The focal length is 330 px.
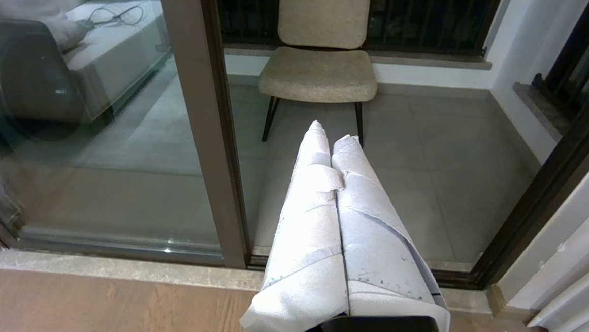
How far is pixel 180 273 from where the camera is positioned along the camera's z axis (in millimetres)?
1287

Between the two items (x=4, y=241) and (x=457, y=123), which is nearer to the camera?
(x=4, y=241)

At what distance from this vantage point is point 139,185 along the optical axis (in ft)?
3.52

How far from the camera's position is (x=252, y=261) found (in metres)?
1.36

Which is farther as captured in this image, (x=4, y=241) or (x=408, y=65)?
(x=408, y=65)

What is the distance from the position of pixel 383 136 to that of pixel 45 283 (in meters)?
1.78

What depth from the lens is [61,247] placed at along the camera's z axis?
1.32 meters

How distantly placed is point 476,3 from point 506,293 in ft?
6.10

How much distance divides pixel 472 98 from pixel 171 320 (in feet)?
7.70

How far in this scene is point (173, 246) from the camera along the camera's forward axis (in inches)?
51.06

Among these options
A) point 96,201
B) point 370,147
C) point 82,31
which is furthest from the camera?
point 370,147

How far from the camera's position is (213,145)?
2.973 feet

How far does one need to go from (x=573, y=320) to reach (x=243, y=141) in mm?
1601

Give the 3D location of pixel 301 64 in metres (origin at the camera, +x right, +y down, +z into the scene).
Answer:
(0.043, -0.586, 1.916)

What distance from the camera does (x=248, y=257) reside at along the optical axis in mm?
1337

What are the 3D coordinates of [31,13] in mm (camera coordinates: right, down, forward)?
(-569, -329, 720)

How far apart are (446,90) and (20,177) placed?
248.8 centimetres

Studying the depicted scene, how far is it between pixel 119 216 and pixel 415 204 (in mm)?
1303

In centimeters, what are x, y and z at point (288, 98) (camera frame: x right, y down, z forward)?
(-3.4, -36.6, 180.1)

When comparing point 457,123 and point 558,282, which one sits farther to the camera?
point 457,123

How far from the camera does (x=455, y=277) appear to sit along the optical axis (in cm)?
129.2

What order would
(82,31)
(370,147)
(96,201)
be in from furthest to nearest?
(370,147) → (96,201) → (82,31)

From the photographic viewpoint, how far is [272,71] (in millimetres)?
1848
